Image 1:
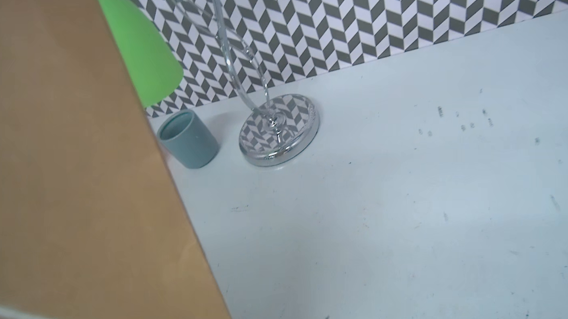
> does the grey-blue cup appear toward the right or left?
left
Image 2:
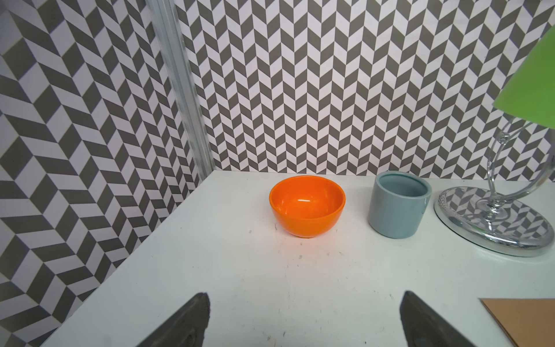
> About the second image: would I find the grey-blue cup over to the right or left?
right
